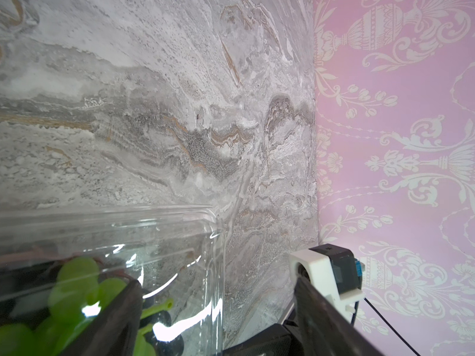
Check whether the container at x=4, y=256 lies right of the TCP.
no
